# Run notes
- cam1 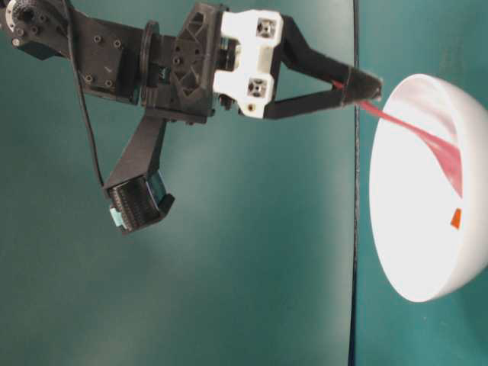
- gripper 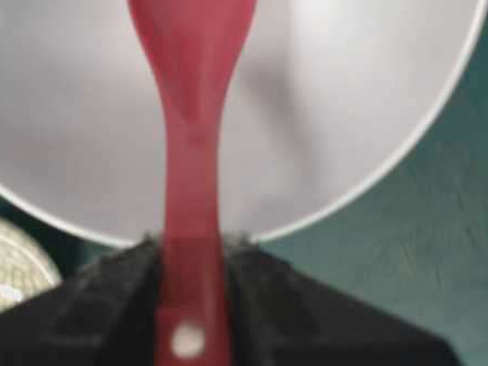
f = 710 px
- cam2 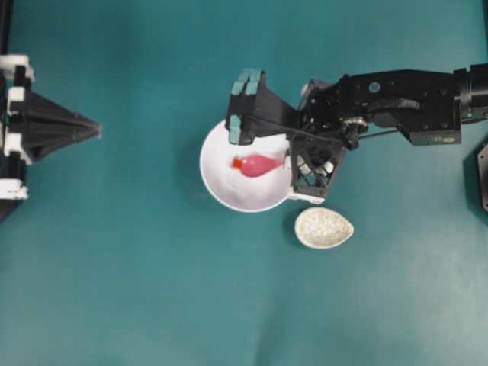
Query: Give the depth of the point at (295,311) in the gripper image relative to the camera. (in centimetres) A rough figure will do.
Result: 10 cm
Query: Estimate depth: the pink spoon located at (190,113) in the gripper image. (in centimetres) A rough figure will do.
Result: 17 cm
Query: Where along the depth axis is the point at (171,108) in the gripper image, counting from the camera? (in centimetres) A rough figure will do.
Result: 17 cm
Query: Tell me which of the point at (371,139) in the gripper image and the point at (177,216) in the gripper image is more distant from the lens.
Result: The point at (371,139) in the gripper image
